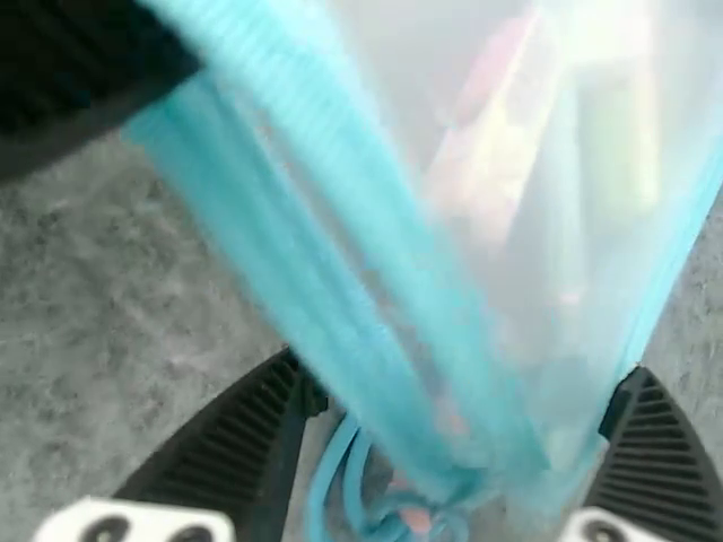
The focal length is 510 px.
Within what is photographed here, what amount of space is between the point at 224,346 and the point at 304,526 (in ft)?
0.209

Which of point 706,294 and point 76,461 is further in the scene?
point 706,294

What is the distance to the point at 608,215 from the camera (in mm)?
180

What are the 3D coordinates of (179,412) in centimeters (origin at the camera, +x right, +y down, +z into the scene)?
(-5.6, 4.1, 14.9)

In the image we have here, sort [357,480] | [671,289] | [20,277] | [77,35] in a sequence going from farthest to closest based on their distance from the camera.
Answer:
1. [671,289]
2. [357,480]
3. [20,277]
4. [77,35]

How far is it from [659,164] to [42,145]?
0.190 m

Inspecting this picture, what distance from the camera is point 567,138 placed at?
17.3 centimetres

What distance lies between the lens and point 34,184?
0.443 ft

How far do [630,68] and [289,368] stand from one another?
16.1 cm

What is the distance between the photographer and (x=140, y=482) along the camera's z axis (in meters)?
0.078

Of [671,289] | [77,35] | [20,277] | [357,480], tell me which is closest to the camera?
[77,35]

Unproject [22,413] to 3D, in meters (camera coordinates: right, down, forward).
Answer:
(-0.094, 0.038, 0.137)

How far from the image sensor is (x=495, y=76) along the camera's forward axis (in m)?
0.165

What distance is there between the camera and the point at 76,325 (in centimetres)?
14.0

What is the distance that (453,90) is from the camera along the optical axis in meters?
0.160

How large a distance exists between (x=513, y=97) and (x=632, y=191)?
0.057 metres

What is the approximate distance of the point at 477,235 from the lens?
16.7cm

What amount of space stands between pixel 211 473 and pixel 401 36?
0.131 meters

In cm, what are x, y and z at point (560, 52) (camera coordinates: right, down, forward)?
(6.4, -7.4, 17.3)

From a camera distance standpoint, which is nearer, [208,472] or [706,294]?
[208,472]

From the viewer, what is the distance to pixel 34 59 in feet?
0.229

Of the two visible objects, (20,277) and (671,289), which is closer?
(20,277)
